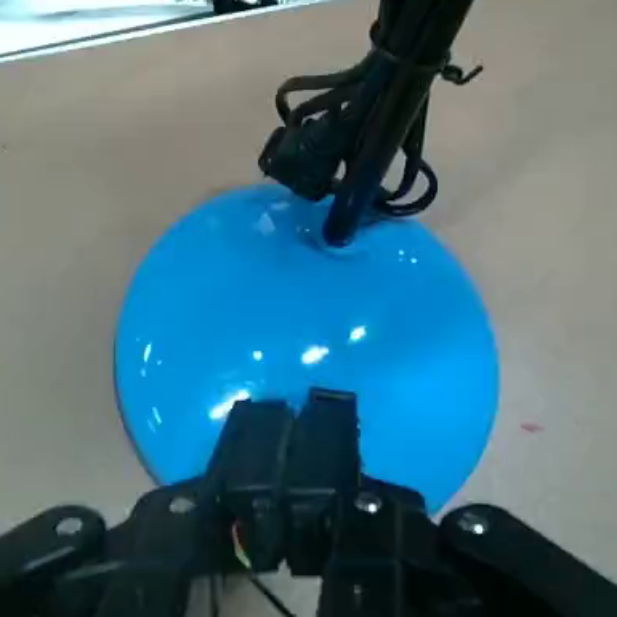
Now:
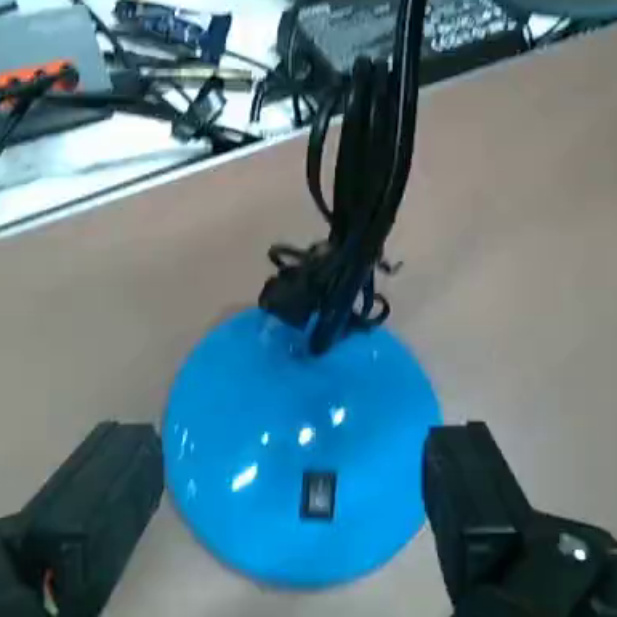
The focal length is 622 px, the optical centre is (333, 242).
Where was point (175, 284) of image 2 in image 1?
[153, 152]
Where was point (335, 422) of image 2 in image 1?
[355, 335]
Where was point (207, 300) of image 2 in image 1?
[193, 175]
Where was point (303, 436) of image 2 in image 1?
[311, 351]
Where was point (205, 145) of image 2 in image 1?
[206, 4]
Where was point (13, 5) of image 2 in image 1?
out of view
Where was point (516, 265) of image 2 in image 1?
[589, 172]
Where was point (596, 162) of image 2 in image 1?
out of view
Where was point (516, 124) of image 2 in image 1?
[587, 17]
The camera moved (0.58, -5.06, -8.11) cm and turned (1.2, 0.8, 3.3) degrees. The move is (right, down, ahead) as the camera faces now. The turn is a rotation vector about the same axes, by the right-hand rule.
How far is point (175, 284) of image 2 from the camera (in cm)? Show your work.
Same point in image 1: (153, 152)
Lens distortion: small
Without the rotation = (153, 152) rotated by (-1.2, -0.8, -3.3) degrees = (140, 176)
Disparity in y = 176 − 284 = -108 px
Pixels from centre = 176 − 242 = -66 px
Depth = (focal length × move down − pixels from centre × move ahead) / disparity = (622 × (-5.06) − (-66) × (-8.11)) / (-108) = (-3147.32 − 535.26) / (-108) = -3682.58 / (-108) = 34.1 cm
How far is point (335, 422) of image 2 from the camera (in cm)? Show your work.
Same point in image 1: (355, 335)
Lens distortion: small
Without the rotation = (355, 335) rotated by (-1.2, -0.8, -3.3) degrees = (352, 347)
Disparity in y = 347 − 422 = -75 px
Pixels from centre = 347 − 242 = 105 px
Depth = (focal length × move down − pixels from centre × move ahead) / disparity = (622 × (-5.06) − 105 × (-8.11)) / (-75) = (-3147.32 − (-851.55)) / (-75) = -2295.77 / (-75) = 30.6 cm
